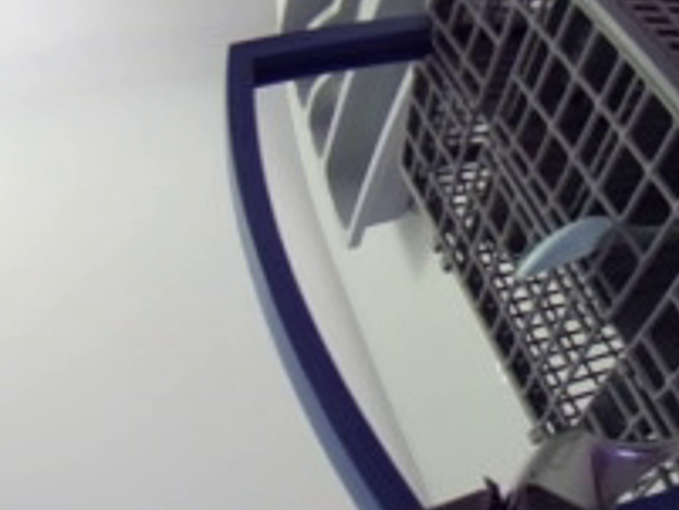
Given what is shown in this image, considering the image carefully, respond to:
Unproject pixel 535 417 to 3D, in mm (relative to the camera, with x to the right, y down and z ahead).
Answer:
(73, 62, 278)

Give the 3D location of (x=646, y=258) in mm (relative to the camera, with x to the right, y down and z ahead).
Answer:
(87, 0, 205)

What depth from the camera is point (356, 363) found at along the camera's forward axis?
0.866 meters

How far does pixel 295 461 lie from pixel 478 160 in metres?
0.565

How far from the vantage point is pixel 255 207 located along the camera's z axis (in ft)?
0.763

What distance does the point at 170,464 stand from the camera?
0.772 m

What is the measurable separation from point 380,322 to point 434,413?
0.136m

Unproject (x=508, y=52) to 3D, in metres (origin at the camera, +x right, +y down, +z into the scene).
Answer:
(0.058, -0.073, 0.263)

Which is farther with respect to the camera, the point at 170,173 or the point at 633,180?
the point at 170,173

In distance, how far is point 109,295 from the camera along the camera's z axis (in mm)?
894

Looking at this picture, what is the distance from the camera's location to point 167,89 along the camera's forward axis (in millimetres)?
1132

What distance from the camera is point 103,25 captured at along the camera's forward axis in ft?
3.995

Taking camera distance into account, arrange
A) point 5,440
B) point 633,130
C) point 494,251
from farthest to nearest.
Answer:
point 5,440 > point 494,251 > point 633,130

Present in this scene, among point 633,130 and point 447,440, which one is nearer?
point 633,130

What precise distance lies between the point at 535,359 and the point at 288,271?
0.355ft

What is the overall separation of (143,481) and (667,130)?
2.253 feet

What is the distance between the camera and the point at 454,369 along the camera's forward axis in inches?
25.50

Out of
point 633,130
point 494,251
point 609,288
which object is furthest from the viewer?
point 494,251

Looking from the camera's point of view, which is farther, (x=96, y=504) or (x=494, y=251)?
(x=96, y=504)

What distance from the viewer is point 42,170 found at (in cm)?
100.6

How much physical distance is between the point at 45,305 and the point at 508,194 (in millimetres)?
736

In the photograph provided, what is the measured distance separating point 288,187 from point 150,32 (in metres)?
0.422

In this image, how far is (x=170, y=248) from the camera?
947 mm
